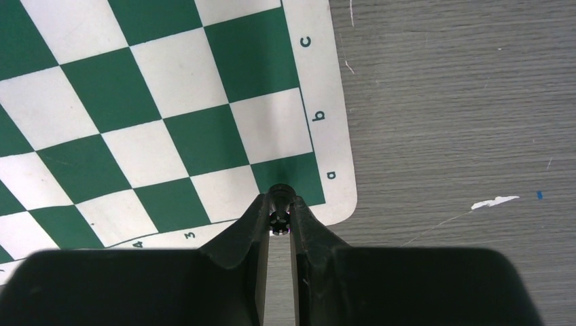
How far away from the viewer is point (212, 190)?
0.180m

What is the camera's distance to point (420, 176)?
0.176 m

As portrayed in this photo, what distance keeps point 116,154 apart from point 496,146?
0.217m

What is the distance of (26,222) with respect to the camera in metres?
0.192

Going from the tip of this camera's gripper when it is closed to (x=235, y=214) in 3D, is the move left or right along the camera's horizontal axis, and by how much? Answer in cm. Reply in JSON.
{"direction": "left", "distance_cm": 2.8}

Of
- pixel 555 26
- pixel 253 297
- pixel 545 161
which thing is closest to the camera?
pixel 253 297

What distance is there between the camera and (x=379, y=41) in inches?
5.48

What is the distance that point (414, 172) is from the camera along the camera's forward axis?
175 millimetres

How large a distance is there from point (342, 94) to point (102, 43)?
0.118 m

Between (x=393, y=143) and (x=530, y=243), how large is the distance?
0.135 metres

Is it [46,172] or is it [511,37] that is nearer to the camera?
[511,37]

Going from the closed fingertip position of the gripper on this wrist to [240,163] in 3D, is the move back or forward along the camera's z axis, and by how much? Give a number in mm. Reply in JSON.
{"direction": "forward", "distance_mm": 21}

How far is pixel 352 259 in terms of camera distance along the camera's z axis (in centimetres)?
3.4

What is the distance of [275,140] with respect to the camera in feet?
0.536

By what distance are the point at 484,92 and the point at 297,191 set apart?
0.113m

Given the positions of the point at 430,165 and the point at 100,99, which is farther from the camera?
the point at 430,165

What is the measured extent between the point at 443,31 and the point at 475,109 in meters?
0.046

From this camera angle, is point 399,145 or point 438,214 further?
point 438,214

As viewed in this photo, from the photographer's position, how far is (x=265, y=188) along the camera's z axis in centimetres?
17.9

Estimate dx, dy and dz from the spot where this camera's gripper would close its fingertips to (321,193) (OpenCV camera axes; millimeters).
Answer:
(26, -2, 32)

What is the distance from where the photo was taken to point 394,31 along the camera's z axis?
0.137m

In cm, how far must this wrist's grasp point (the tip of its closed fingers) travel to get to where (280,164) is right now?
2.9

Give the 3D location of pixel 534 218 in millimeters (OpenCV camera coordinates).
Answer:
(166, 34, 192)

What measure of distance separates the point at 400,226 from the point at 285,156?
0.093 metres

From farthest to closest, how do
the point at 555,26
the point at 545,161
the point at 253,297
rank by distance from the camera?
the point at 545,161
the point at 555,26
the point at 253,297

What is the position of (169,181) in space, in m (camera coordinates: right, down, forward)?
(-0.069, 0.009, 0.176)

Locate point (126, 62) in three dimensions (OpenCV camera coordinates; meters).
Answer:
(-0.077, -0.051, 0.142)
